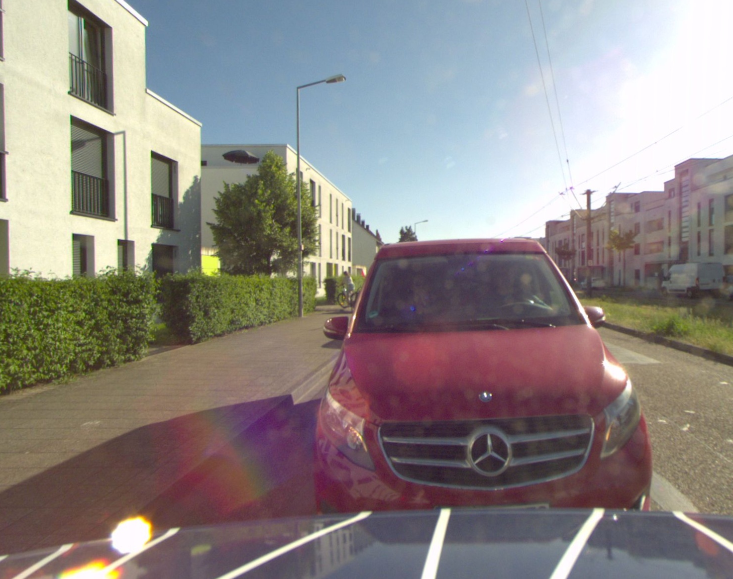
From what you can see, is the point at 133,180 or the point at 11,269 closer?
the point at 11,269

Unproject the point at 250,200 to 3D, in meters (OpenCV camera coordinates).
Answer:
(-4.07, -3.34, 18.00)

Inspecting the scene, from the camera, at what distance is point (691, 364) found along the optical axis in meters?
6.94

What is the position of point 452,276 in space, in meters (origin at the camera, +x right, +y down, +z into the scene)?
(0.71, -0.11, 3.53)

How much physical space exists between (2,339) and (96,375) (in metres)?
1.75

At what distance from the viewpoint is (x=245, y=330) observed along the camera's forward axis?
13230mm

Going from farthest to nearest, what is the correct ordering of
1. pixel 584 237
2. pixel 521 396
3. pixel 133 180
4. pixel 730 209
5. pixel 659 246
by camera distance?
pixel 584 237 > pixel 659 246 > pixel 730 209 > pixel 133 180 > pixel 521 396

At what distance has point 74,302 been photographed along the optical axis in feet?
24.0

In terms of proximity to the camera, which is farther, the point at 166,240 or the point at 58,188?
the point at 166,240

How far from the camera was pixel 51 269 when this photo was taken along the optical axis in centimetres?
1174

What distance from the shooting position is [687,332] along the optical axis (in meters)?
8.39

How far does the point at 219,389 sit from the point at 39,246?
7050 millimetres

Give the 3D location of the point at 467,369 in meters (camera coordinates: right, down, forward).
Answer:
(0.60, 0.46, 2.54)

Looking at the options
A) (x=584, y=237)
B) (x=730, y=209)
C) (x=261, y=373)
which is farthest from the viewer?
(x=584, y=237)

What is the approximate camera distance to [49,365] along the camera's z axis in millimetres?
6924

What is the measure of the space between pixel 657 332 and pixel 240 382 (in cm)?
844

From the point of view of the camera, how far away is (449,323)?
5.62m

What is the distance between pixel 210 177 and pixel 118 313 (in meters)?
17.9

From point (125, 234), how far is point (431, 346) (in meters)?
13.3

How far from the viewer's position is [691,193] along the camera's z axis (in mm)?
39742

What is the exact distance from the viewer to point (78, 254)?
12.8m

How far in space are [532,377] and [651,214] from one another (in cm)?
6130
